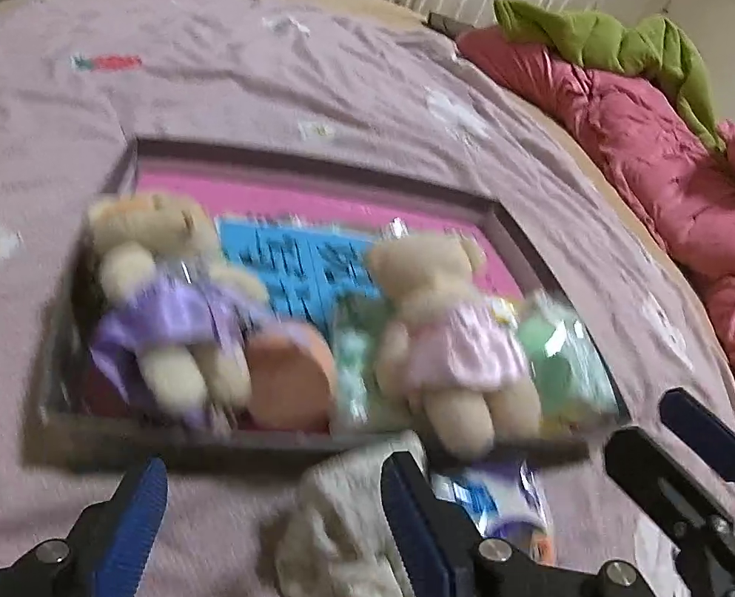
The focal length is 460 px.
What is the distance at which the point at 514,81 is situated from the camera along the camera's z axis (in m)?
0.951

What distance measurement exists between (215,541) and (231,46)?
53.7 centimetres

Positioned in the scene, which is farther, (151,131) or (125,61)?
(125,61)

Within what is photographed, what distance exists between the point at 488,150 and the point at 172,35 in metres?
0.413

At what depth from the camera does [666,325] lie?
43.8 centimetres

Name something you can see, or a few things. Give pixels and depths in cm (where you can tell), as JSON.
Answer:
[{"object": "cream sock", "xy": [357, 589], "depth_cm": 13.1}, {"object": "purple dress", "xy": [172, 300], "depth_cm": 13.8}, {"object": "bagged doll", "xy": [497, 504], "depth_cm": 17.6}, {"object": "pink dress", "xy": [453, 337], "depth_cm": 17.7}, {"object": "green cloth", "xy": [665, 61]}, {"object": "orange round toy", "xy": [290, 374], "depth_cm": 16.8}]

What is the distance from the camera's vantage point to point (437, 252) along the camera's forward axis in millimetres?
207

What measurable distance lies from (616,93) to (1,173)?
1086mm

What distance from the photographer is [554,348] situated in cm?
20.5

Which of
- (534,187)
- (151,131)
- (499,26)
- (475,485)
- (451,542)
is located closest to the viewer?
(451,542)

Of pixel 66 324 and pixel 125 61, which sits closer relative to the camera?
pixel 66 324

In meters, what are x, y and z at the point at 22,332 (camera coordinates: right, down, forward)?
(-0.160, 0.013, 0.168)

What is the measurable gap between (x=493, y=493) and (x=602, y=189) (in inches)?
28.10

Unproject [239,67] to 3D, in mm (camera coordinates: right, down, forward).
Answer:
(-128, -258, 441)

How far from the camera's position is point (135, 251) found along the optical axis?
0.483 feet

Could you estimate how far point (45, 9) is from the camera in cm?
44.3

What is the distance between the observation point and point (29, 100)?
0.289 meters

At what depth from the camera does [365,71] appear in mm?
572
